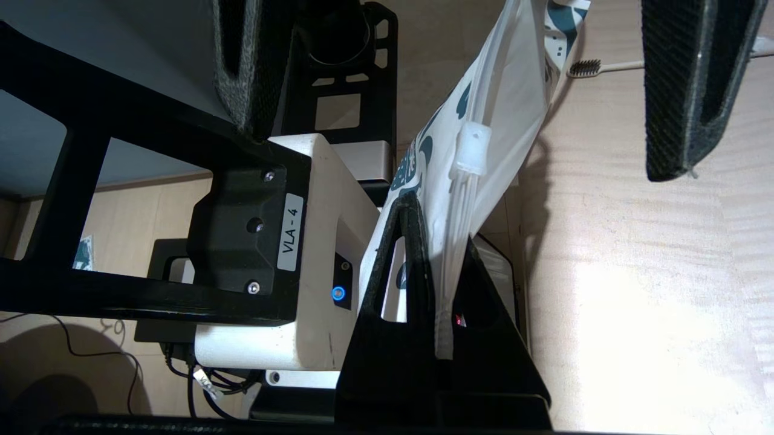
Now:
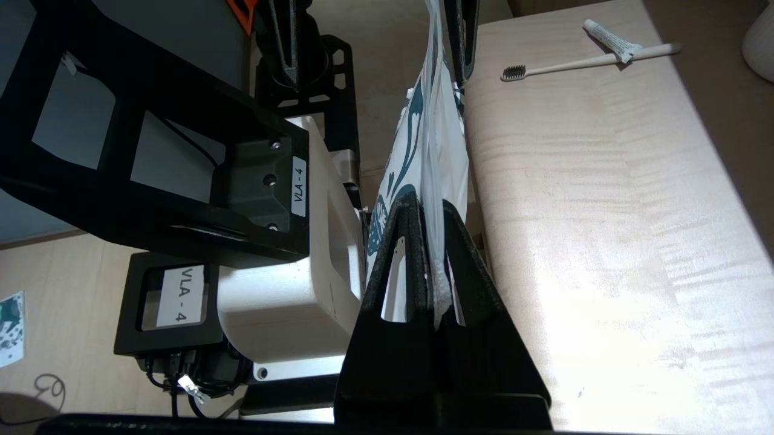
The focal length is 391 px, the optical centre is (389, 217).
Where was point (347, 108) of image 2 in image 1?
[387, 89]
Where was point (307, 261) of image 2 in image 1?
[293, 326]
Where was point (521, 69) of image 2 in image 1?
[594, 64]
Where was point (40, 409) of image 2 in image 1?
[104, 344]
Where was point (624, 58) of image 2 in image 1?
hidden
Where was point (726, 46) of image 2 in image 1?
out of view
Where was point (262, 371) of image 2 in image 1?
[274, 375]
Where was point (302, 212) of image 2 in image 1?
[292, 266]
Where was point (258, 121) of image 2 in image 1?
[244, 152]
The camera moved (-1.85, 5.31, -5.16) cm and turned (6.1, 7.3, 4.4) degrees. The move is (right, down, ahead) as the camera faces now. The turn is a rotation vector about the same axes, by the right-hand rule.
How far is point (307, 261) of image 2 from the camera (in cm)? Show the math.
Same point in image 1: (293, 326)
Lens distortion: small
With the camera's turn undone = (293, 326) rotated by (-6.1, -7.3, -4.4) degrees = (244, 388)
Disparity in y = 388 − 261 = 127 px
Pixels from centre = 388 − 217 = 171 px
Depth = (focal length × move down − pixels from centre × move ahead) / disparity = (391 × 5.31 − 171 × (-5.16)) / 127 = (2076.21 − (-882.36)) / 127 = 2958.57 / 127 = 23.3 cm
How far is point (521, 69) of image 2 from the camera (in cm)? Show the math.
Same point in image 1: (594, 64)
Lens distortion: small
With the camera's turn undone = (594, 64) rotated by (-6.1, -7.3, -4.4) degrees = (519, 105)
Disparity in y = 105 − 69 = 36 px
Pixels from centre = 105 − 217 = -112 px
Depth = (focal length × move down − pixels from centre × move ahead) / disparity = (391 × 5.31 − (-112) × (-5.16)) / 36 = (2076.21 − 577.92) / 36 = 1498.29 / 36 = 41.6 cm
